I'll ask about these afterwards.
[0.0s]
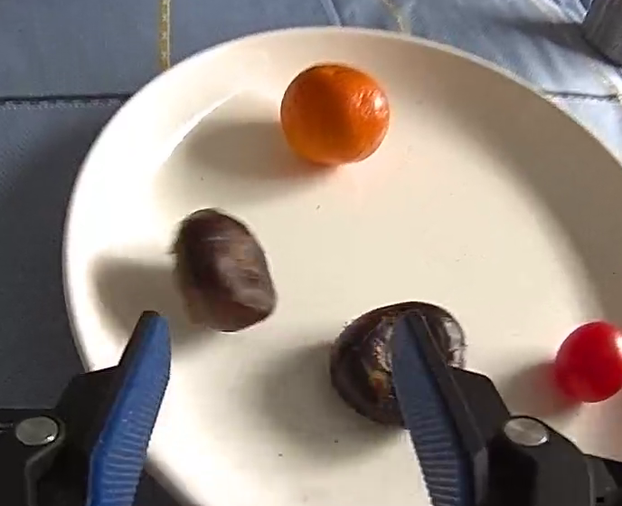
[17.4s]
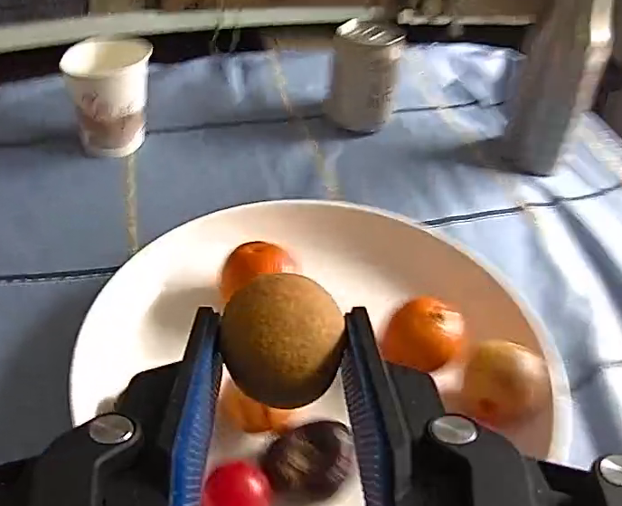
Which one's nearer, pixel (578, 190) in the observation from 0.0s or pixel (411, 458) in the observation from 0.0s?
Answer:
pixel (411, 458) in the observation from 0.0s
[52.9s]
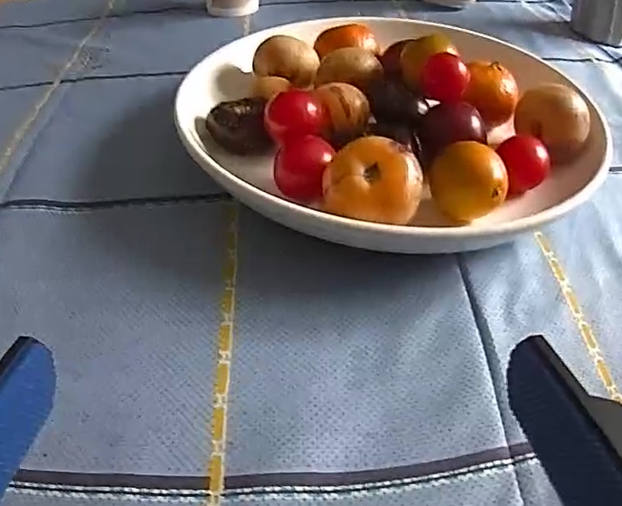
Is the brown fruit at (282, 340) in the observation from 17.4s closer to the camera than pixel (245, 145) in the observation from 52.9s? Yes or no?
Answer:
yes
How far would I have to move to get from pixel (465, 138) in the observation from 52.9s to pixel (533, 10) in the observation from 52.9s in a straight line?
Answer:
approx. 37 cm
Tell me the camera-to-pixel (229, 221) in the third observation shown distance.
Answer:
approx. 28 cm
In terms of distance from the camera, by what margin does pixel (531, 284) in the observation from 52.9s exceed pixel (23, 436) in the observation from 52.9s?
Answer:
approx. 16 cm
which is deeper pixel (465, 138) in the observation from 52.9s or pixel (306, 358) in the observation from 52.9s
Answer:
pixel (465, 138) in the observation from 52.9s
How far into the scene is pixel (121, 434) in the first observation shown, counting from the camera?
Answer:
approx. 8 cm
